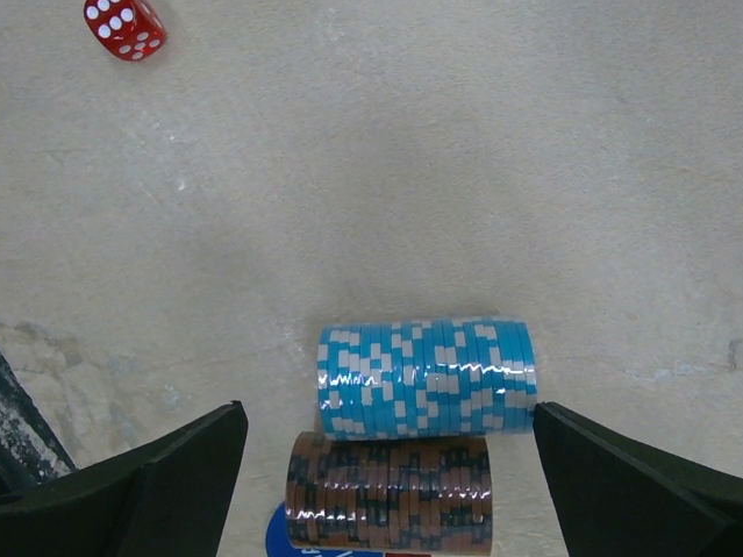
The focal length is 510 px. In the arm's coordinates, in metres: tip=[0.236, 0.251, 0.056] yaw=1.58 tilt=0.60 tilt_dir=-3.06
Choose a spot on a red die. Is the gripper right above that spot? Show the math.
Red die: at (122, 40)
Where the gripper would land: (390, 395)
Error right in the image ≈ -0.090 m
Error up in the image ≈ 0.114 m
Image right, in the arm's axes = (cos(yaw), sin(yaw)) = (cos(1.58), sin(1.58)) = (-0.009, 1.000)
Image up, in the arm's axes = (-sin(yaw), cos(yaw)) = (-1.000, -0.009)
Move = error right · image right + error up · image up = -0.090 · (-0.009, 1.000) + 0.114 · (-1.000, -0.009) = (-0.113, -0.091) m
Target = tip + move = (0.236, 0.251) + (-0.113, -0.091) = (0.123, 0.160) m
Distance to move = √((-0.113)² + (-0.091)²) = 0.145 m
Lined up (within 0.02 m)? 0.145 ≥ 0.02, so no
